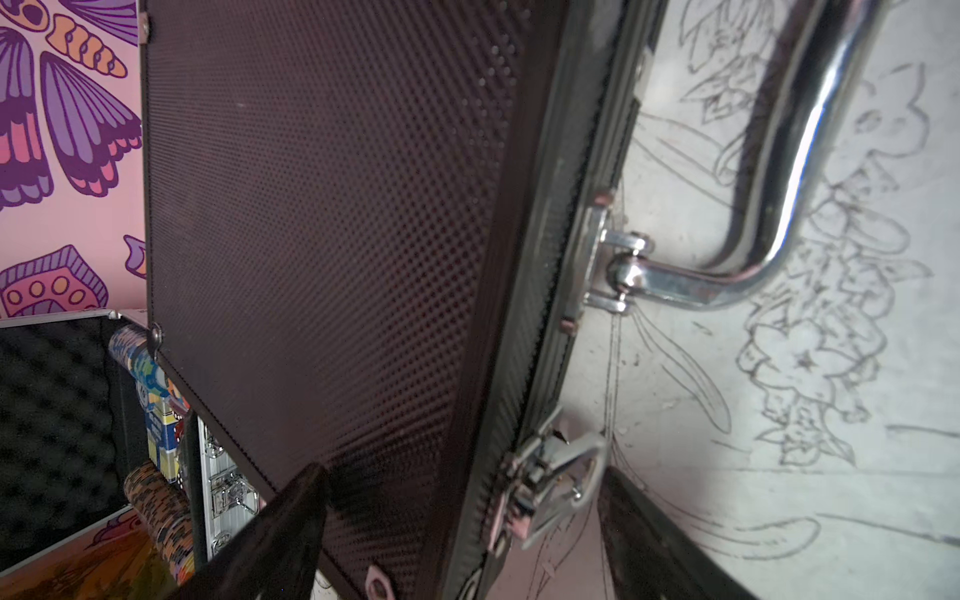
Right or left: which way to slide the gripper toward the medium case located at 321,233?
My answer: left.
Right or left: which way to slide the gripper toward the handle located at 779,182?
My answer: right.
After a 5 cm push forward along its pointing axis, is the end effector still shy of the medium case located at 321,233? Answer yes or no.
no
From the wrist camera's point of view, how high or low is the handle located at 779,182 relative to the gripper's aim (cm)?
The handle located at 779,182 is 7.4 cm up.
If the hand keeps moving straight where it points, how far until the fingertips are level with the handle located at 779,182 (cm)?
2.0 cm more.
